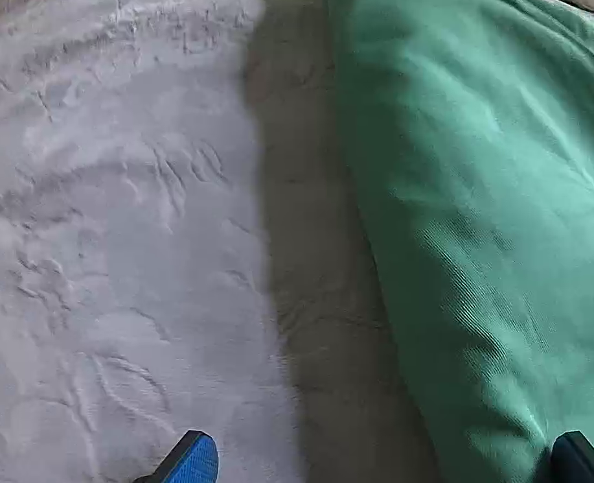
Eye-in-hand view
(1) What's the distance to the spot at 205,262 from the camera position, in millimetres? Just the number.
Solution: 165
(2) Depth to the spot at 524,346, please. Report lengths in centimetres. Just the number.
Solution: 10.0
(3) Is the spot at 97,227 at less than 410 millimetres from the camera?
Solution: Yes
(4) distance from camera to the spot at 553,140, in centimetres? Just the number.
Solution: 14.7
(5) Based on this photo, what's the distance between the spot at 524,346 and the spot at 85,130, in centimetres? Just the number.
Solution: 24.4
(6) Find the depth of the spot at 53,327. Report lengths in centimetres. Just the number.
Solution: 15.4
